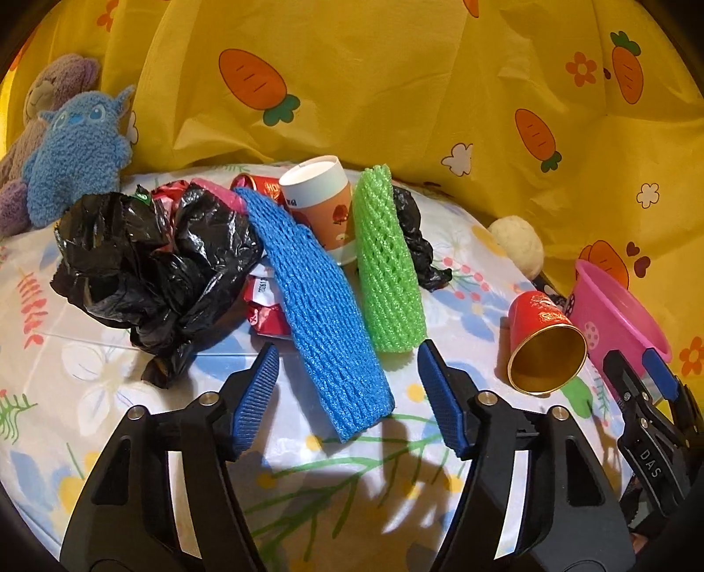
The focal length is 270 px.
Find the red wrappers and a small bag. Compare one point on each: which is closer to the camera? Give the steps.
Red wrappers: pixel (264, 308), depth ~ 14.7 cm
Small bag: pixel (418, 242), depth ~ 24.5 cm
Comparison: 14.7 < 24.5
Closer: red wrappers
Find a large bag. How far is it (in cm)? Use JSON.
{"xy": [145, 264], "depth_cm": 9.3}
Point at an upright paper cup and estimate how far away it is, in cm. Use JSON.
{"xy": [326, 203], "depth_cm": 20.1}
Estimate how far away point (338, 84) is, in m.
0.32
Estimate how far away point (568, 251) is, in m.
0.48
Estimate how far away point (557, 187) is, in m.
0.47
